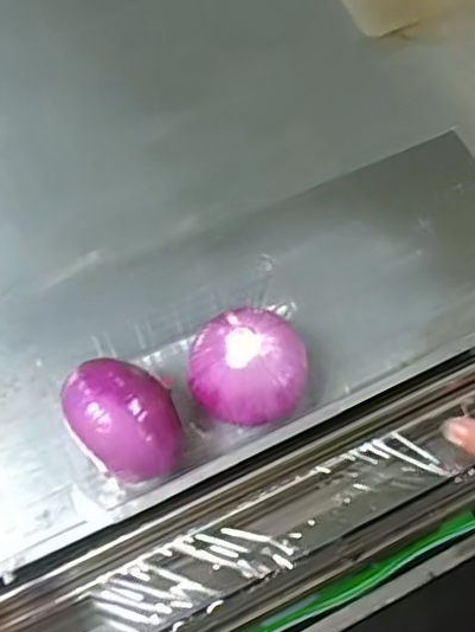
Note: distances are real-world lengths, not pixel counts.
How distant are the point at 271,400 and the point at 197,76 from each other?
1.907 feet

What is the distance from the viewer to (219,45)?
901 millimetres

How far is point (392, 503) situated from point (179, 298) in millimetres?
207

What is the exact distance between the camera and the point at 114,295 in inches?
21.26

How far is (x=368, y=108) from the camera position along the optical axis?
0.862m

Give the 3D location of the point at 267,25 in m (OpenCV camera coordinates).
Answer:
(0.037, -0.358, 0.892)

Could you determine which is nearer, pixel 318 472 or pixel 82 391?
pixel 82 391

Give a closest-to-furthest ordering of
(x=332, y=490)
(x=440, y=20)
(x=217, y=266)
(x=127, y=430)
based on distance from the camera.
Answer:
1. (x=127, y=430)
2. (x=332, y=490)
3. (x=217, y=266)
4. (x=440, y=20)

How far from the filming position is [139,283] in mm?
545

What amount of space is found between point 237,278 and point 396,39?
1.591 ft

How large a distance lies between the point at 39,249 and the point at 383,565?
0.447 m

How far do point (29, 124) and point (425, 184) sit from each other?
16.99 inches

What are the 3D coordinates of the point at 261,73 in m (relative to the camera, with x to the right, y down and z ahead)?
(0.030, -0.301, 0.900)

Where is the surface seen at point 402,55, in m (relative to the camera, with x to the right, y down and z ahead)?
(0.198, -0.314, 0.856)

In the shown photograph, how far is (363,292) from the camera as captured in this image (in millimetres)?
531

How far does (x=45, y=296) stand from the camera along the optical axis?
53.7 cm

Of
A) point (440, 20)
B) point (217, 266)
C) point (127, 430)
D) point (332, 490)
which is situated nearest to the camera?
point (127, 430)

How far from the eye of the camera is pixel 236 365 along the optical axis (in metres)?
0.449

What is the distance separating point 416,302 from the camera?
531 millimetres

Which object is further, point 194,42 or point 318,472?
point 194,42

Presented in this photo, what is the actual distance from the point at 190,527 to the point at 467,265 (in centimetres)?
27.9

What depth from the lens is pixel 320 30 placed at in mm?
877
